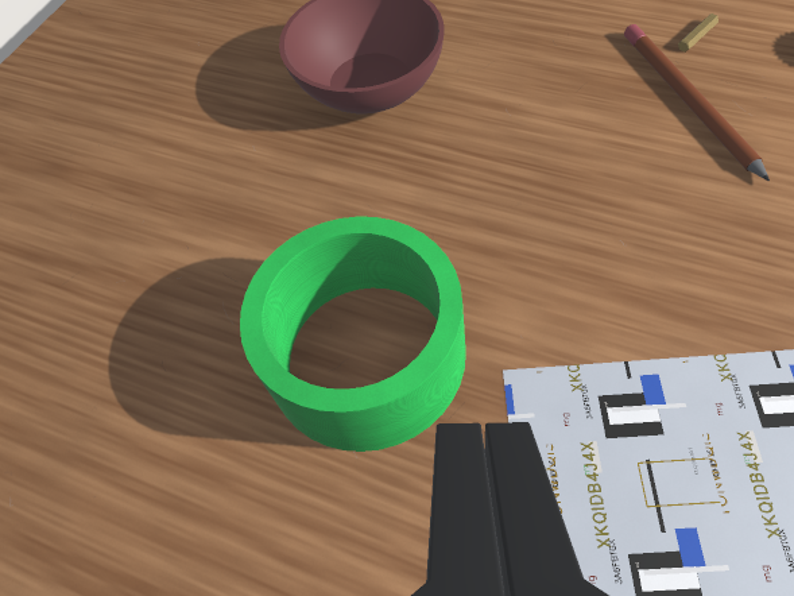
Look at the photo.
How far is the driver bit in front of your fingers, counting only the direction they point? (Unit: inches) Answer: 13.1
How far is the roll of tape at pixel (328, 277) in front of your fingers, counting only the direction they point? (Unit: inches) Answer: 7.6
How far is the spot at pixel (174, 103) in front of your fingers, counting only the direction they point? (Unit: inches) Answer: 13.0
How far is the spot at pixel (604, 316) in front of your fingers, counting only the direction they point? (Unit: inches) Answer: 7.3
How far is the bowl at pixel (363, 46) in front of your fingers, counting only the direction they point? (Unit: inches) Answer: 13.7
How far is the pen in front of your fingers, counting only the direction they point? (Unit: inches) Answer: 11.1
